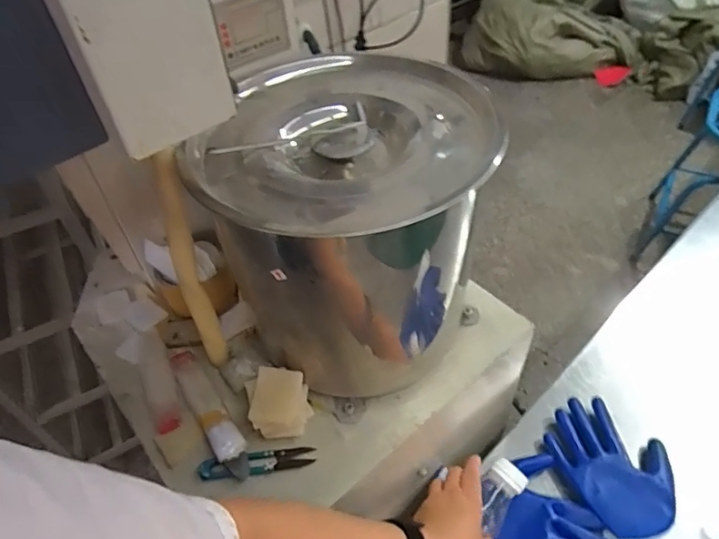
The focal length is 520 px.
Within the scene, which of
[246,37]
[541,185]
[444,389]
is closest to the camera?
[246,37]

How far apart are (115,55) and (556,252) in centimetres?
180.9

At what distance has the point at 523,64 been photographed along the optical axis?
253.3cm

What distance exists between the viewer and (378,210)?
0.367m

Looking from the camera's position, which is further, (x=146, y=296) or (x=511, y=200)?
(x=511, y=200)

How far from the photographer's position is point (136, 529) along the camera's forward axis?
0.258 meters

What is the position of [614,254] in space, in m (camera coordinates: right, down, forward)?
(0.889, -0.052, 1.827)

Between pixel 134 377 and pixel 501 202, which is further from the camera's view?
pixel 501 202

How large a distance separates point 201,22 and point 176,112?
0.051m

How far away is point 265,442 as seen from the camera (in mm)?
512

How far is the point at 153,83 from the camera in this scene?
254mm

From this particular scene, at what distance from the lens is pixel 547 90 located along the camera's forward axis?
252.5 cm

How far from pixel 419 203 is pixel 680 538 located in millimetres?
506

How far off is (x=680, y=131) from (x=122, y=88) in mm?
2556

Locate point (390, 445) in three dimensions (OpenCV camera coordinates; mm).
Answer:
(30, 168, 500)

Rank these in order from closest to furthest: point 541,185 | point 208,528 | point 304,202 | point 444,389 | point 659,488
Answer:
point 208,528 < point 304,202 < point 444,389 < point 659,488 < point 541,185

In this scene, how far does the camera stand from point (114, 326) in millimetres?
628

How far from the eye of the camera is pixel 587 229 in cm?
192.3

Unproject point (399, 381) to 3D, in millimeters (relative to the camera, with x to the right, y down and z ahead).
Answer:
(41, 115, 540)

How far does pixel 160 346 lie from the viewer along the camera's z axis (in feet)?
1.945

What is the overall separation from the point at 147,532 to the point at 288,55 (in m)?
0.433

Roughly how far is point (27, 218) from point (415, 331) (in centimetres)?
69.4
